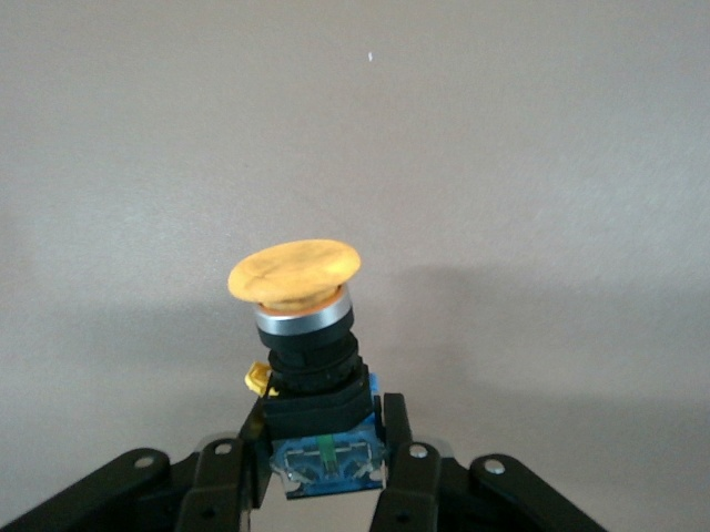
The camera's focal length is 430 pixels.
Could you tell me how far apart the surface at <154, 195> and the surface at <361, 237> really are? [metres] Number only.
0.117

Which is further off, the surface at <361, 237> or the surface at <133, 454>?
surface at <361, 237>

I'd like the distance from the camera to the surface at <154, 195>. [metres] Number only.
0.234

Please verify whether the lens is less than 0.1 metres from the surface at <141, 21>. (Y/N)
N.

